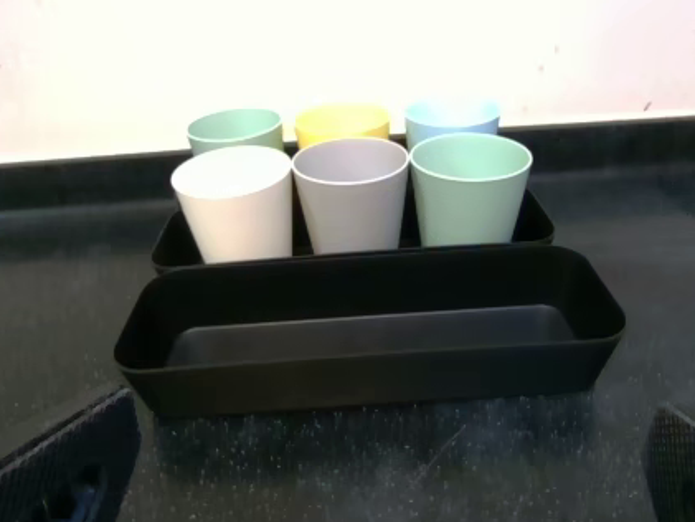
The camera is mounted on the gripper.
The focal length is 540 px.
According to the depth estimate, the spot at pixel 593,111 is 469 mm from the camera.
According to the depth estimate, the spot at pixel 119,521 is 240 mm from the camera.
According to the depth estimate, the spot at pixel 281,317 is 340 mm from the camera.
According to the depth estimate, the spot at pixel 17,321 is 368 mm from the camera.
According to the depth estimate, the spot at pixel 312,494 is 243 mm from the camera.
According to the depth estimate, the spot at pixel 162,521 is 238 mm from the camera.
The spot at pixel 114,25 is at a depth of 424 mm.
